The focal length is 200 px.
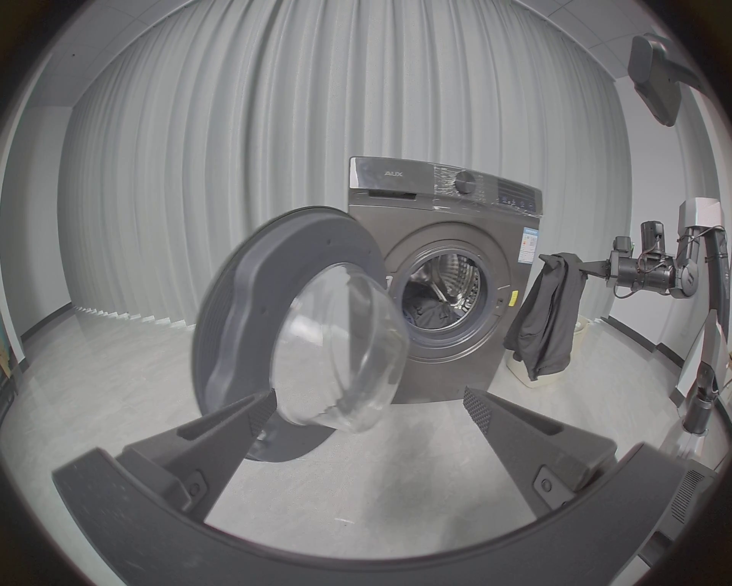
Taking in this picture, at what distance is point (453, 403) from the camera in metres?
0.729

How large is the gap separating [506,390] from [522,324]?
0.643 metres

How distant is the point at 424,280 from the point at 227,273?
0.781m

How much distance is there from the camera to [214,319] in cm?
16.6

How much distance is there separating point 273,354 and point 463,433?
0.749m

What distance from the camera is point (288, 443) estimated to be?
0.243m

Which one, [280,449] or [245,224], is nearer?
[280,449]

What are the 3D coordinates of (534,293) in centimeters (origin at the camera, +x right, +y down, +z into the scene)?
(36.6, 0.1, 34.8)

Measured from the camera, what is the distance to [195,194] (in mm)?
822

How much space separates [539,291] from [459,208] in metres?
0.282

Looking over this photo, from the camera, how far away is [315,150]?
0.831 m

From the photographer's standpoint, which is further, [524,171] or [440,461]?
[524,171]

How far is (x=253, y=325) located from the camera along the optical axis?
182mm

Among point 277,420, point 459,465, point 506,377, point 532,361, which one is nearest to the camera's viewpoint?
point 277,420

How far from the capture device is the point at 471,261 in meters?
0.579

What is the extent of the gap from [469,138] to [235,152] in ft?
4.002

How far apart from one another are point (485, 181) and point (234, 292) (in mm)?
604

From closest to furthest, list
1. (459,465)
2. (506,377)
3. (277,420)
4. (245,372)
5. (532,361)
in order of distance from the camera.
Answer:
1. (245,372)
2. (277,420)
3. (532,361)
4. (459,465)
5. (506,377)

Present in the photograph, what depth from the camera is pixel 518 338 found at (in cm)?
38.6

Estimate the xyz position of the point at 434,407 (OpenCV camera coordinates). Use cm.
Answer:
(28.1, 46.8, 71.6)

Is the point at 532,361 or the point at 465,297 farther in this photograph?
the point at 465,297

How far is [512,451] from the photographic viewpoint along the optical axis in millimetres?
53

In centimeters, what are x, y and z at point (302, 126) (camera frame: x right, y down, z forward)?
(-30.3, -80.7, 76.0)
